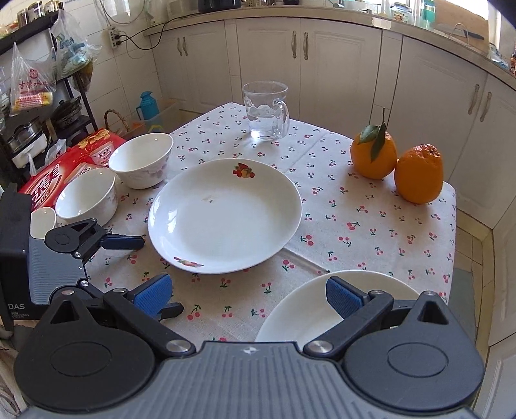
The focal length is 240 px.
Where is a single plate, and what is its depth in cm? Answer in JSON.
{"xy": [226, 216], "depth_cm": 30.9}
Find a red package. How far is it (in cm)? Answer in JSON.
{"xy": [64, 168], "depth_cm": 49.5}
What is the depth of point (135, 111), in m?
1.563
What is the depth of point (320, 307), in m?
0.209
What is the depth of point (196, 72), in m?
1.346
